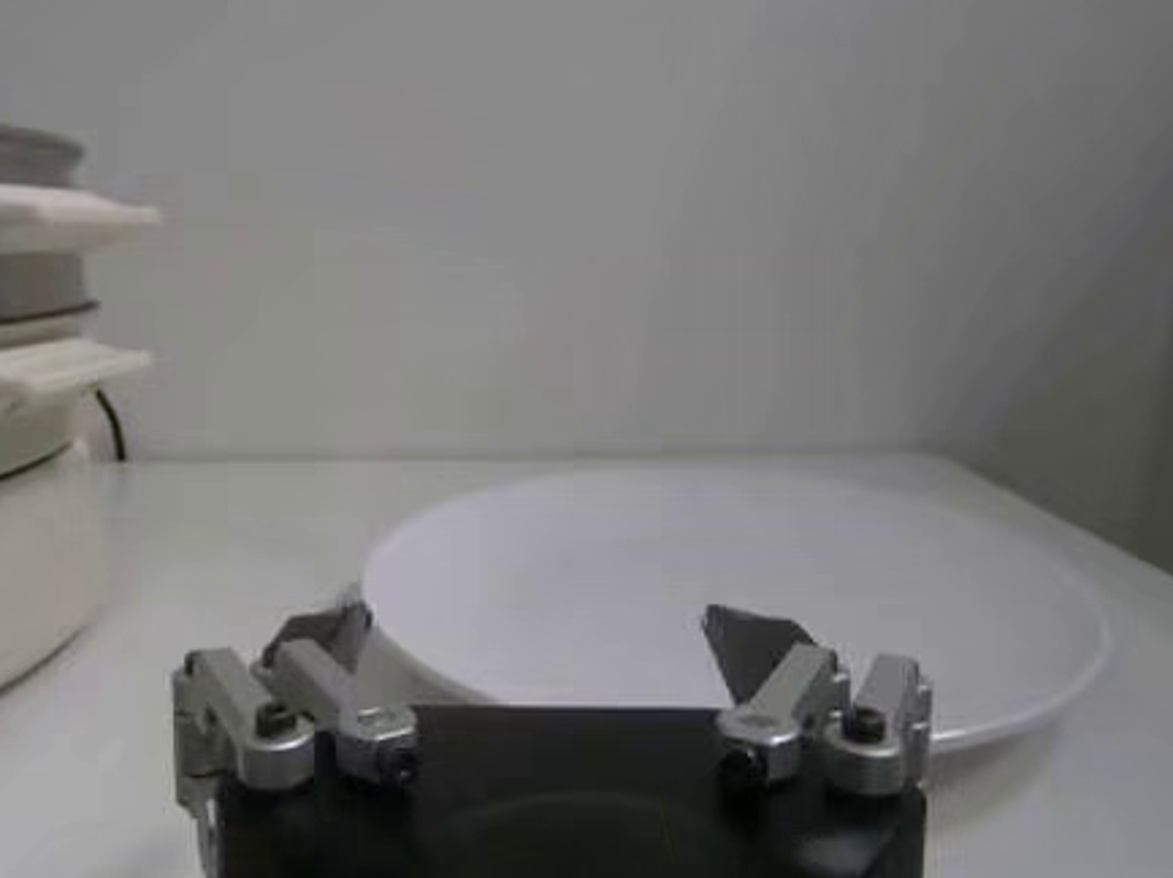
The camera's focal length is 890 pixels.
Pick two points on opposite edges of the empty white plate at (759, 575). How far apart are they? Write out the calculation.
True span: about 30.8 cm
Edges: (377, 543), (1112, 627)
Span in the image = sqrt((1112 - 377)^2 + (627 - 543)^2) = 740 px
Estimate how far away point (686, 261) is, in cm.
69.3
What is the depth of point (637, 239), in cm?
68.9
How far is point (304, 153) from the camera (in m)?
0.68
